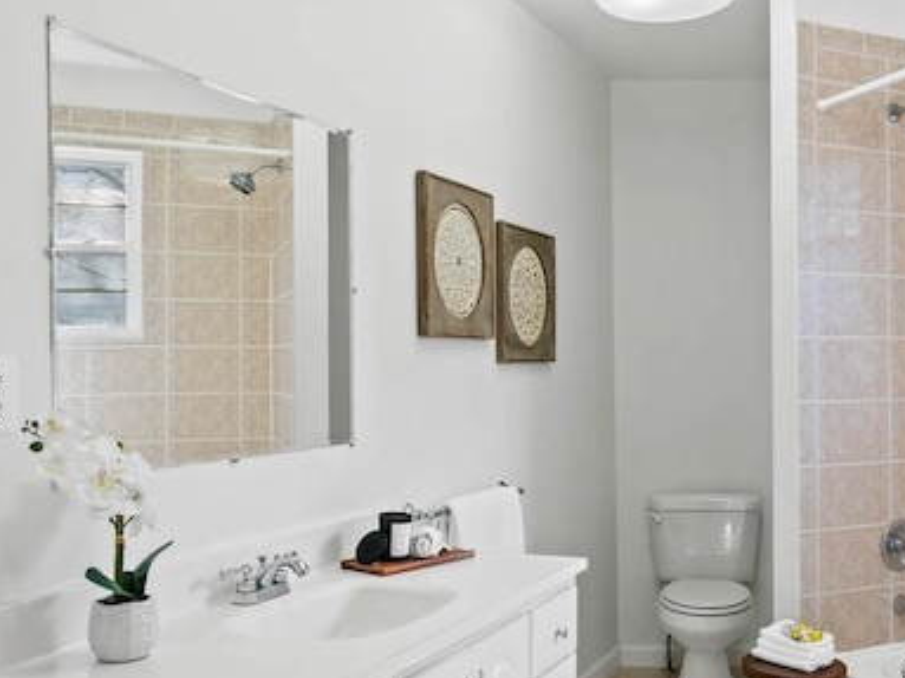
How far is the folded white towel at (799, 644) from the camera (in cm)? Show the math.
Edges: (757, 636), (838, 660)
True size ≈ 24.0 cm
Apparent size = √((838 − 757)² + (660 − 636)²) = 84 px
Focal length ≈ 1110 px
Depth = focal length × true size / apparent size = 1110 × 24.0 / 84 = 317.1 cm
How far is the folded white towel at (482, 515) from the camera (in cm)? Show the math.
Edges: (448, 519), (524, 519)
True size ≈ 21.3 cm
Apparent size = 524 − 448 = 76 px
Depth = focal length × true size / apparent size = 1110 × 21.3 / 76 = 311.1 cm
